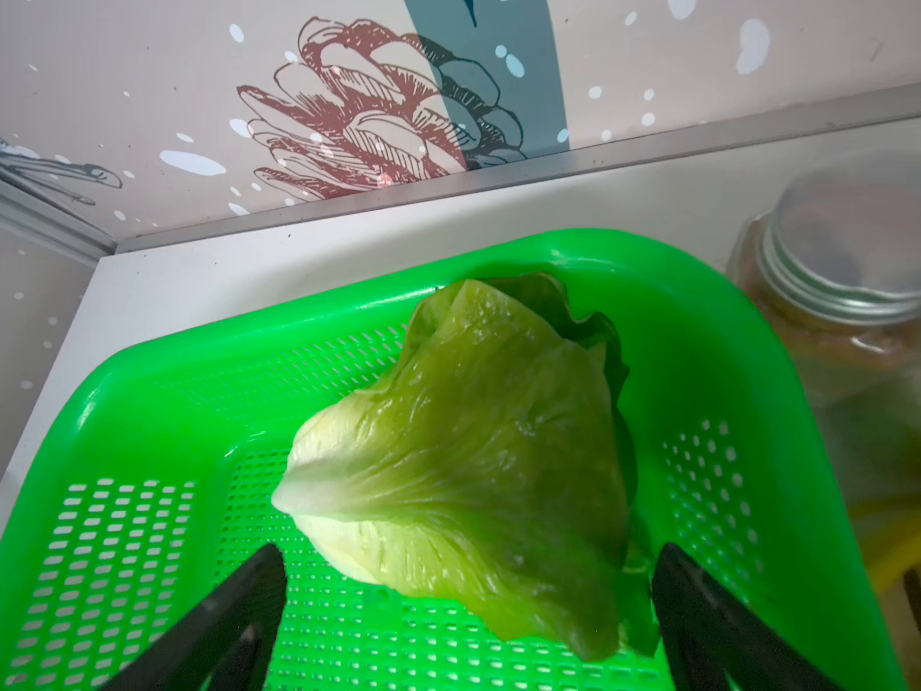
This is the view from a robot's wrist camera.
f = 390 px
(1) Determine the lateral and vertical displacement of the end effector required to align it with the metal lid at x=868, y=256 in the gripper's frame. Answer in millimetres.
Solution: 101 mm right and 62 mm up
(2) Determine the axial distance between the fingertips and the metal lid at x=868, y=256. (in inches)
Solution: 1.4 in
